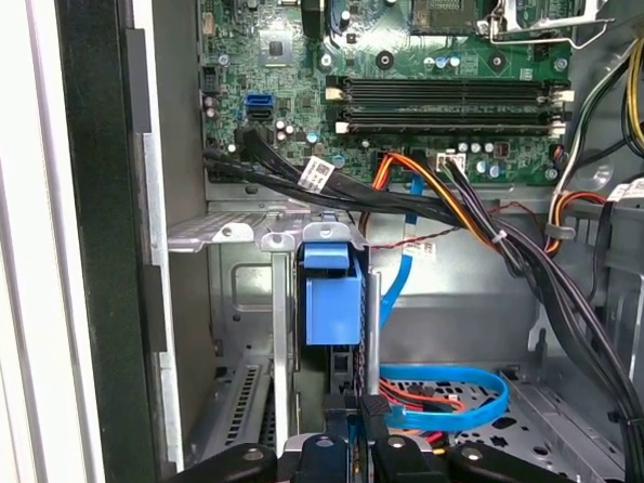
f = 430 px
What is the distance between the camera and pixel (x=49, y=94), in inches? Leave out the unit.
11.8
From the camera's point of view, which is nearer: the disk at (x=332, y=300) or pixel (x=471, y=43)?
disk at (x=332, y=300)
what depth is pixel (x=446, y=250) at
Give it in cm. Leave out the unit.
32.5
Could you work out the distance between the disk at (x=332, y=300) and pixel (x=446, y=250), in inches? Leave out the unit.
7.3
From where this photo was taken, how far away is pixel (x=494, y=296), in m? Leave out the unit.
0.330
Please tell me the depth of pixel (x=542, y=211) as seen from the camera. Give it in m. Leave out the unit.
0.306
